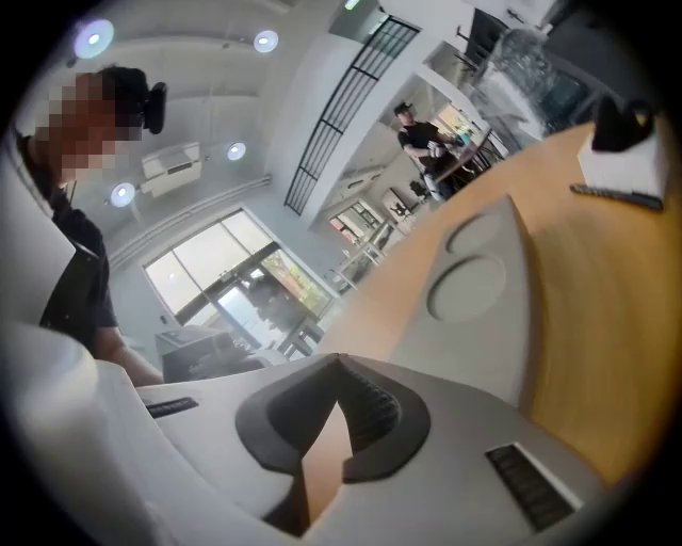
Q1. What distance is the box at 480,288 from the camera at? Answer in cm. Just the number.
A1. 12.2

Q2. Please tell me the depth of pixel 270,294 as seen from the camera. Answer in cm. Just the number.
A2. 461.2

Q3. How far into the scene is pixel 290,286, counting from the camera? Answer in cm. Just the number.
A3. 507.7

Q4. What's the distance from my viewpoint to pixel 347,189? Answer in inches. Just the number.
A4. 238.3

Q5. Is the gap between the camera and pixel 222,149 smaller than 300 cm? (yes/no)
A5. No.

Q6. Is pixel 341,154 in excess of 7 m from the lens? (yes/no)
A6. No.

